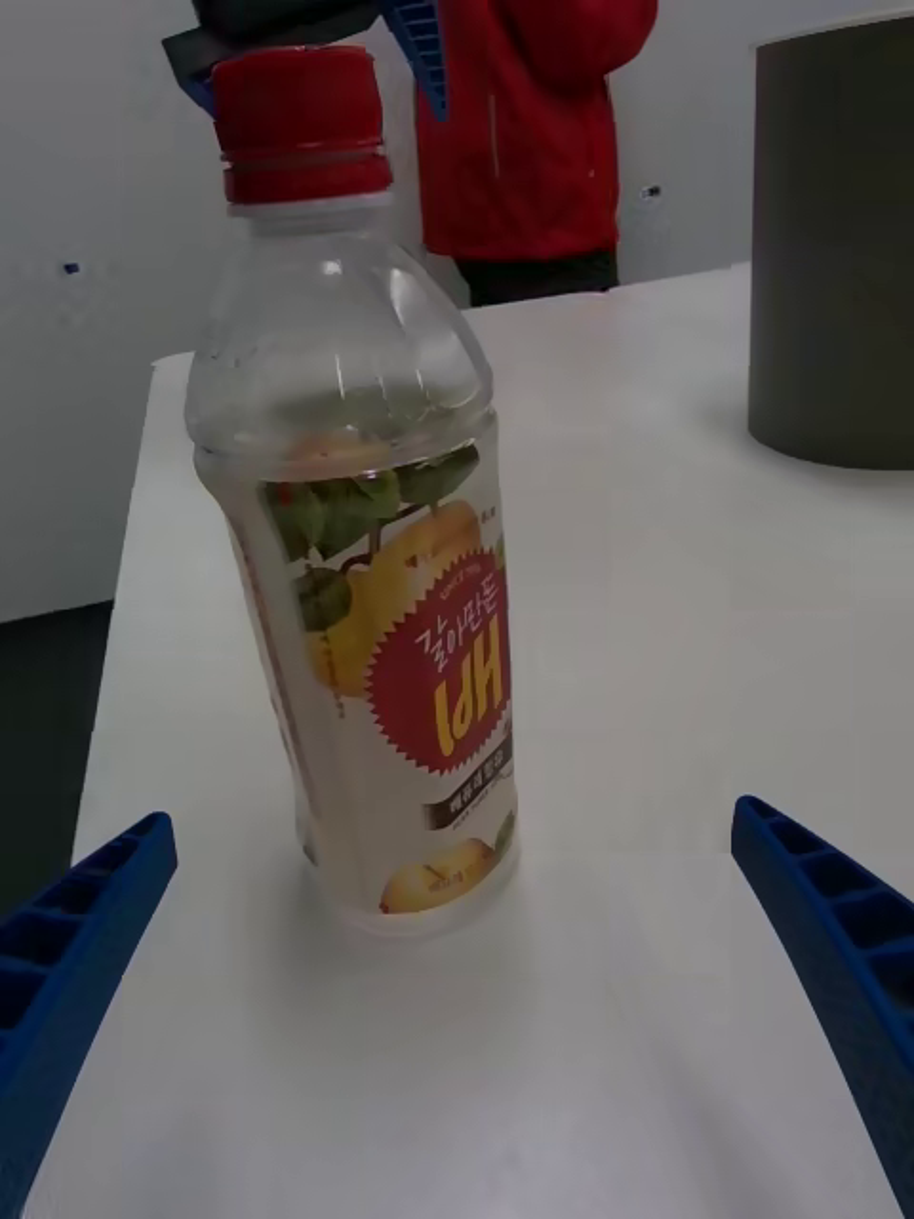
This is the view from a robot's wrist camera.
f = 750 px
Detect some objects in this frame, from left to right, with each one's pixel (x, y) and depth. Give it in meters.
clear plastic bottle: [341, 423], 0.137 m
dark gray cylinder: [833, 357], 0.438 m

